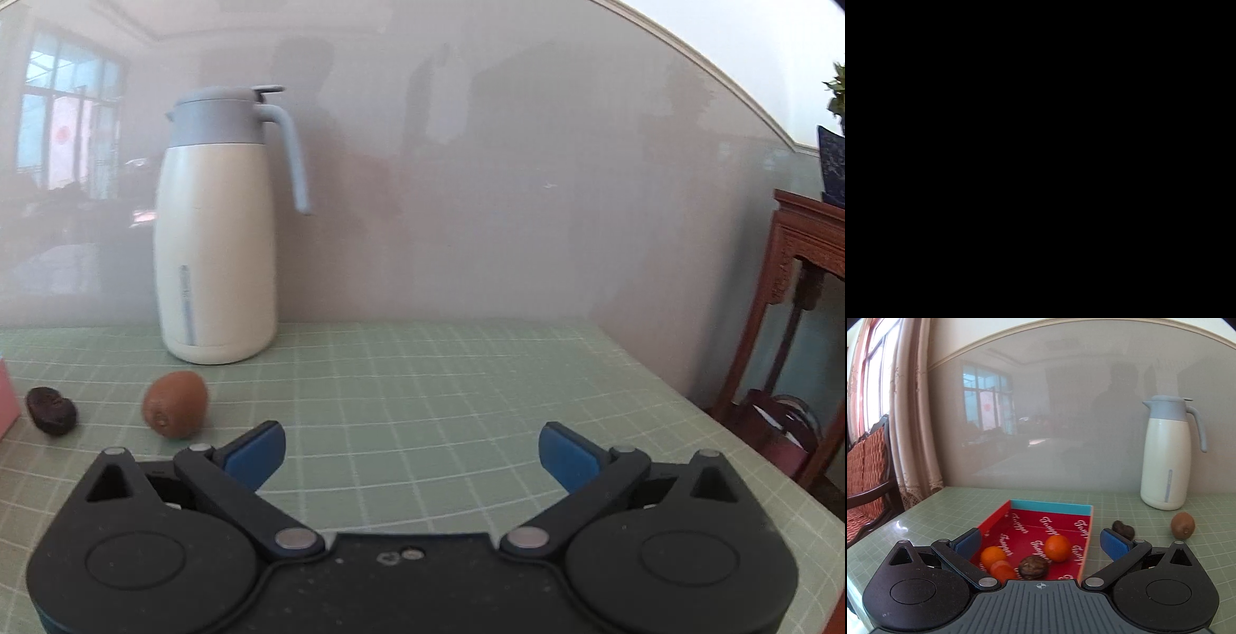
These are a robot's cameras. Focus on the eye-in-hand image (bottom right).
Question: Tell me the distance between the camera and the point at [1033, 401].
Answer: 49.3 centimeters.

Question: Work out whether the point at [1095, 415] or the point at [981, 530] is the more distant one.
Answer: The point at [1095, 415].

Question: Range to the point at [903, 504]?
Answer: 60.4 centimeters.

